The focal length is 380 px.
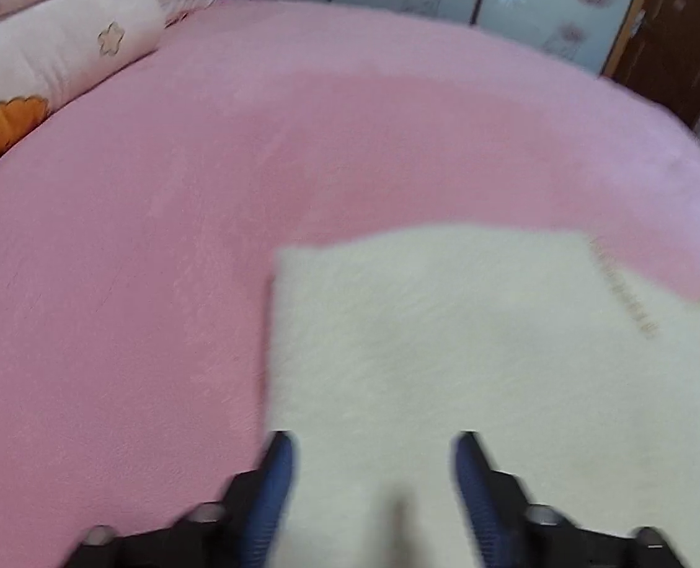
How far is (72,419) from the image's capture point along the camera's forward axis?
0.152 metres

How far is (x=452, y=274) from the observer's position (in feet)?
0.750

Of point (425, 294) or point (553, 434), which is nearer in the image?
point (553, 434)

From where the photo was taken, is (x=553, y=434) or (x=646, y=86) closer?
(x=553, y=434)

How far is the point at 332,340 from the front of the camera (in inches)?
7.42

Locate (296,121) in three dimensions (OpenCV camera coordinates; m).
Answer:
(-0.057, -0.172, 0.372)

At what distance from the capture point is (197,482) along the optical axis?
0.143 meters

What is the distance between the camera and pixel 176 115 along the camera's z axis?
378 mm

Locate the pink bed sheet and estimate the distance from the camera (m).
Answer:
(123,235), 0.243 m

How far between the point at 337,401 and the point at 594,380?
0.502 feet

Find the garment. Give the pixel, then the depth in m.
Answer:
(464, 346), 0.194 m

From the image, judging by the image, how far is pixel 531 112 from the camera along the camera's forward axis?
1.655ft

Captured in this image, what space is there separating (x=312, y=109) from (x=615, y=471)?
425 millimetres

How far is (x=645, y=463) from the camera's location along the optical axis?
155 mm

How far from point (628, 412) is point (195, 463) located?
24.1 cm

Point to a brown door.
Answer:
(681, 18)

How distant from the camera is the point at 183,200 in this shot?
0.892 ft

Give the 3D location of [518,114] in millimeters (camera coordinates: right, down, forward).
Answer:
(236, -257, 480)

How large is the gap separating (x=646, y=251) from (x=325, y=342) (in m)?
0.340

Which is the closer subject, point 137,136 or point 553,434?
point 553,434
